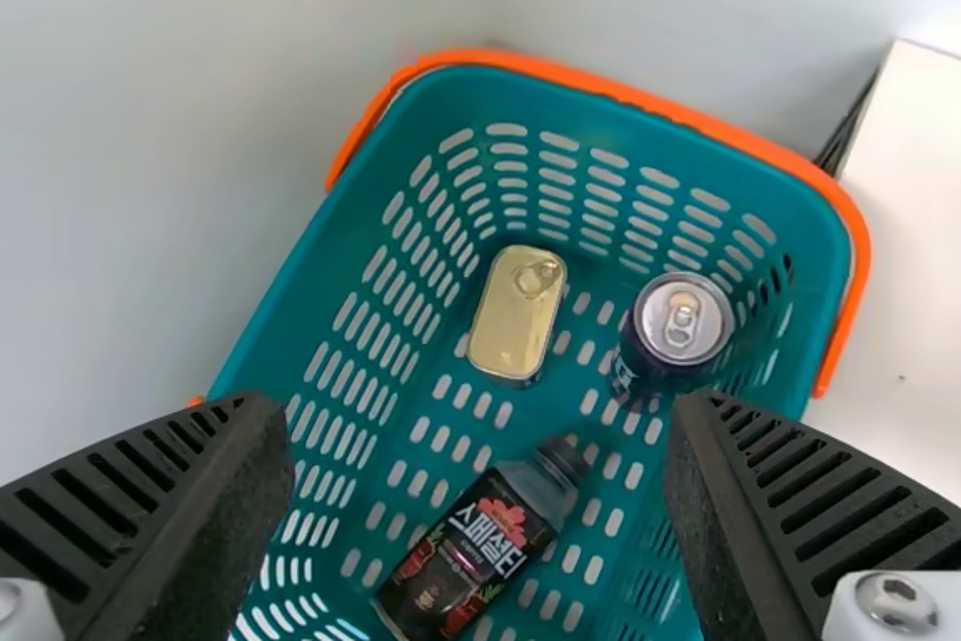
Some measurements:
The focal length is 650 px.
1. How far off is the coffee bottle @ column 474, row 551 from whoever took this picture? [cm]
41.3 centimetres
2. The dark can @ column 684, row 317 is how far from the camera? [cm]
36.3 centimetres
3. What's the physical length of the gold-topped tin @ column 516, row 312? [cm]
10.2 centimetres
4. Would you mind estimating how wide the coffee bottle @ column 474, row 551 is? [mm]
59 millimetres
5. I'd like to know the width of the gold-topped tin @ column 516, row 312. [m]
0.056 metres
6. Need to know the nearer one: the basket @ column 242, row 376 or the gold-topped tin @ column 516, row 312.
the basket
